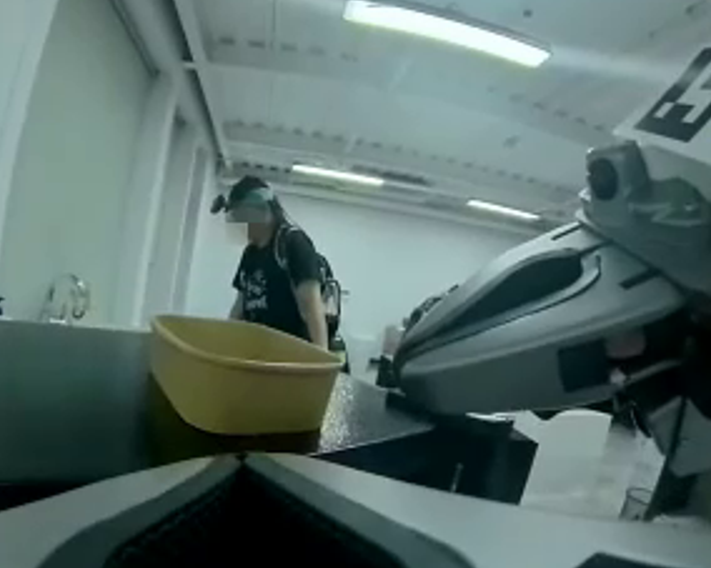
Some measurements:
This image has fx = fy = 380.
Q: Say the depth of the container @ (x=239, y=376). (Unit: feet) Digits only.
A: 0.6
